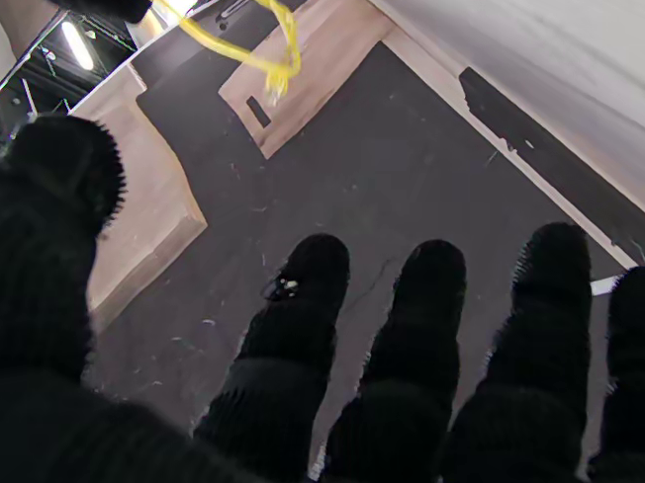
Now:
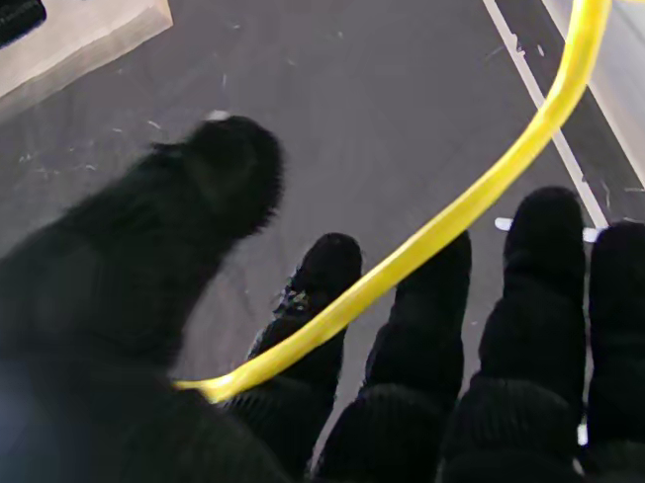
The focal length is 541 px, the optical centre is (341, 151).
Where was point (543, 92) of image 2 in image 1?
[546, 178]
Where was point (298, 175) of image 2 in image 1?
[352, 323]
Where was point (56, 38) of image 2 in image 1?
[108, 269]
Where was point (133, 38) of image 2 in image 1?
[174, 248]
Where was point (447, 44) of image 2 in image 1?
[448, 165]
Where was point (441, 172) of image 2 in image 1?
[482, 278]
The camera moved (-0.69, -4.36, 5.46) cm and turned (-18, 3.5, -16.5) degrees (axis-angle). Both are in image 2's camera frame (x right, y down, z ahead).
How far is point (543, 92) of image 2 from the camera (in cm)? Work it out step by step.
Match in image 1: (546, 178)
Lens distortion: small
Corrected for the turn = (546, 178) rotated by (18, -3.5, 16.5) degrees = (521, 62)
Shift in y = 62 - 92 = -30 px
Pixels from centre = 62 - 151 = -89 px
Depth = (focal length · move down - pixels from centre · move ahead) / shift = (541 · (-4.36) - (-89) · 5.46) / (-30) = (-2358.76 - (-485.94)) / (-30) = -1872.82 / (-30) = 62.4 cm
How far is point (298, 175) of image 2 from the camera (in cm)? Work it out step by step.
Match in image 1: (352, 323)
Lens distortion: small
Corrected for the turn = (352, 323) rotated by (18, -3.5, 16.5) degrees = (296, 142)
Shift in y = 142 - 175 = -33 px
Pixels from centre = 142 - 151 = -9 px
Depth = (focal length · move down - pixels from centre · move ahead) / shift = (541 · (-4.36) - (-9) · 5.46) / (-33) = (-2358.76 - (-49.14)) / (-33) = -2309.62 / (-33) = 70.0 cm
